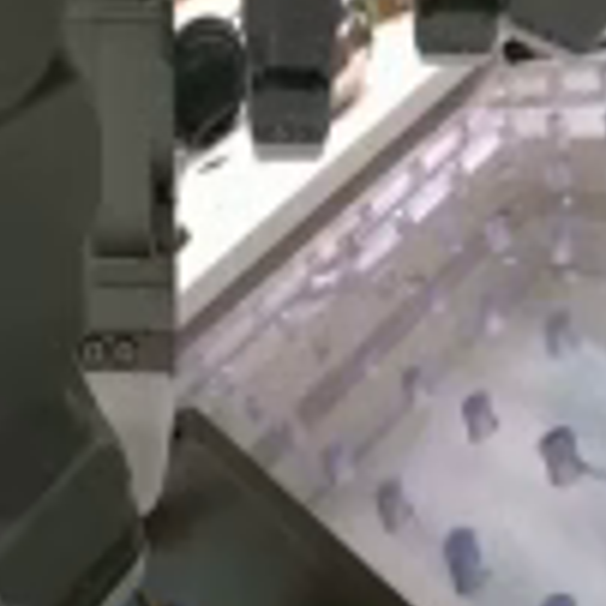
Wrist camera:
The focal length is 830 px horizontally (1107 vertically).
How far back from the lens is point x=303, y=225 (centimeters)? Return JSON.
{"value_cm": 63.1}

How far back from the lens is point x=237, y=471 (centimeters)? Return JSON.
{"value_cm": 19.8}

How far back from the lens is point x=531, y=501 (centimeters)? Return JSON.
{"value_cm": 15.5}

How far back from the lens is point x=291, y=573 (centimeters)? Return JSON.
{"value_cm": 15.8}

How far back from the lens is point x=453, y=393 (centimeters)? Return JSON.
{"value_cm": 19.5}

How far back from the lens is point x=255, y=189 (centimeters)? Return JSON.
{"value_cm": 68.9}

